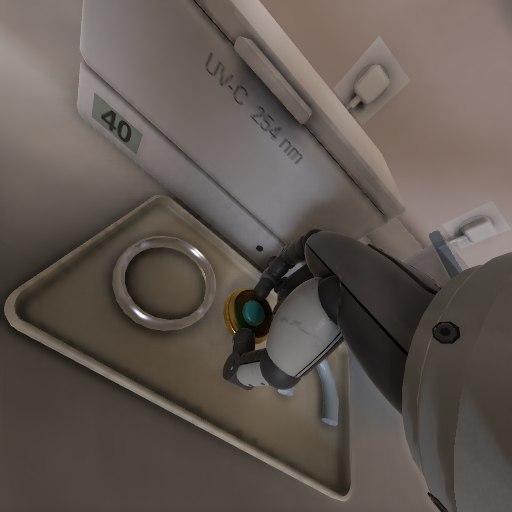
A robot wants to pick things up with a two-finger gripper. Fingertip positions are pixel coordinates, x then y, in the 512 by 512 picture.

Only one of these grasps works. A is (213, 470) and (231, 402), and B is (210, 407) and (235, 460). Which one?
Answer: A

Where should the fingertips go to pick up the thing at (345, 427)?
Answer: [[197, 459], [220, 399]]

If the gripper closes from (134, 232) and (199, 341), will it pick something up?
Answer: Yes

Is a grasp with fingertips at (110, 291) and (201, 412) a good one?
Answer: No

